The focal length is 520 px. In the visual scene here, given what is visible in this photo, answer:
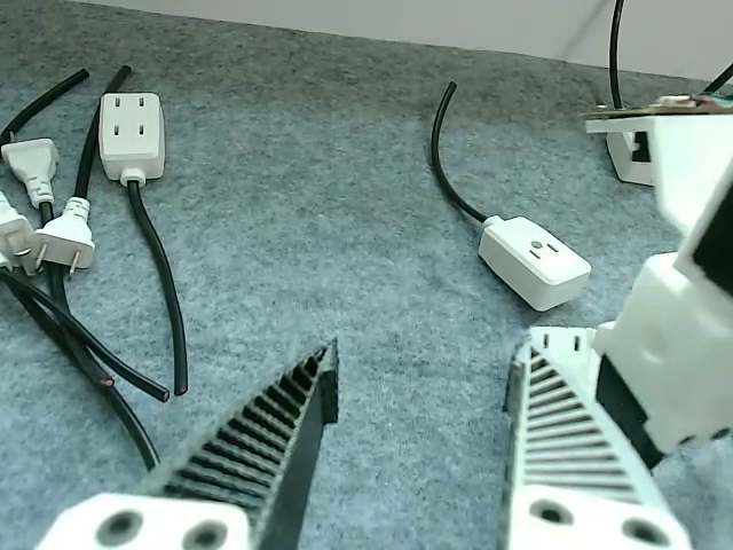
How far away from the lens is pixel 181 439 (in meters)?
0.188

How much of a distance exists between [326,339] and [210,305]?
2.11 inches

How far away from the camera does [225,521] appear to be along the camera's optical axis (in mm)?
73

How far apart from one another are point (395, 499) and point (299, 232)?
0.447 ft

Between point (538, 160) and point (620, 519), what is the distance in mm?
295

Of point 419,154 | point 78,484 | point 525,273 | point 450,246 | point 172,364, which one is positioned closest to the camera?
point 78,484

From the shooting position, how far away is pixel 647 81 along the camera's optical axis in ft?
1.391

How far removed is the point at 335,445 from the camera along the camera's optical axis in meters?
0.195

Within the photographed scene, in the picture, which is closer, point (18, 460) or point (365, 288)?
point (18, 460)

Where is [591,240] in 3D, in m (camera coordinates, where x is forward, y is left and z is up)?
(0.293, -0.127, 0.021)

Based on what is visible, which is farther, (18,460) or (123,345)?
(123,345)

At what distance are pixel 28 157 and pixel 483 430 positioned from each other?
0.250 metres

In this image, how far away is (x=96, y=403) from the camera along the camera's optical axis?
19.3cm

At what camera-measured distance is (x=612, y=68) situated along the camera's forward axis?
1.287 ft

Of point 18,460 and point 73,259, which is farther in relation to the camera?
point 73,259

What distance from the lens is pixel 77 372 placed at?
199 mm

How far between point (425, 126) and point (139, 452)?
0.839 ft

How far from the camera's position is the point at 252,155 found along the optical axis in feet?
0.977

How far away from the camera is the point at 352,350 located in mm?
223

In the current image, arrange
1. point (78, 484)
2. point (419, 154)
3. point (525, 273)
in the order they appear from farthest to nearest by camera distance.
point (419, 154), point (525, 273), point (78, 484)

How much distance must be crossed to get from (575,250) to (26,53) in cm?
36.2

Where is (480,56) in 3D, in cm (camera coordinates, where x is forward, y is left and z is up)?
(41.5, -9.1, 17.6)

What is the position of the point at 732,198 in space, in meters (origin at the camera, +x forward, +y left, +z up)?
(0.120, -0.085, 0.018)
